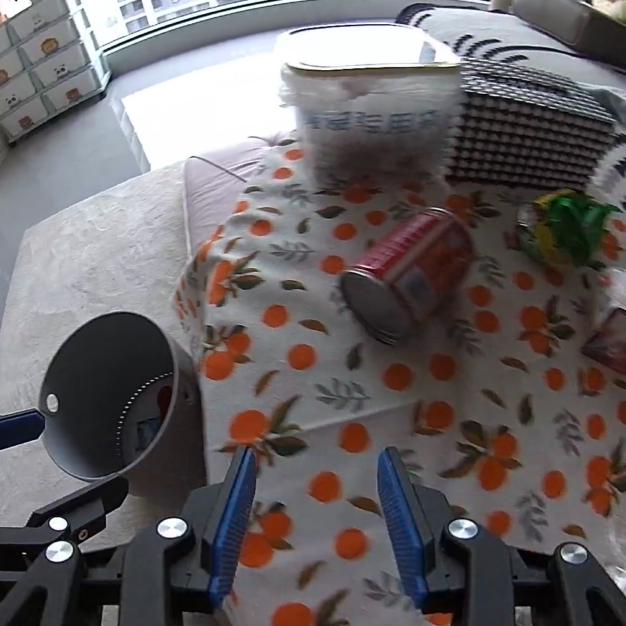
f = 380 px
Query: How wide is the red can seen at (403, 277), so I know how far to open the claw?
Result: Approximately 2.3 inches.
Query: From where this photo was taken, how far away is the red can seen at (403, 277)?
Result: 8.9 inches or so.
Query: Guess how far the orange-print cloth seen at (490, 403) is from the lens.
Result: Depth: 9.9 inches.
